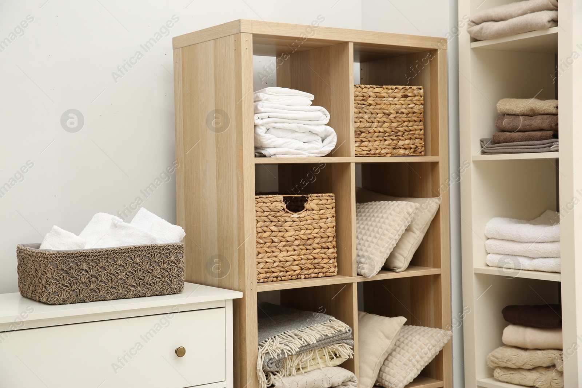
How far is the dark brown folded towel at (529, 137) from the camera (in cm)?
184.3
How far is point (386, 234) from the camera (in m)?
1.878
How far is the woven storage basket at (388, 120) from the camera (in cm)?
194.5
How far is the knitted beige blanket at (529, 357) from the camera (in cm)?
185.2
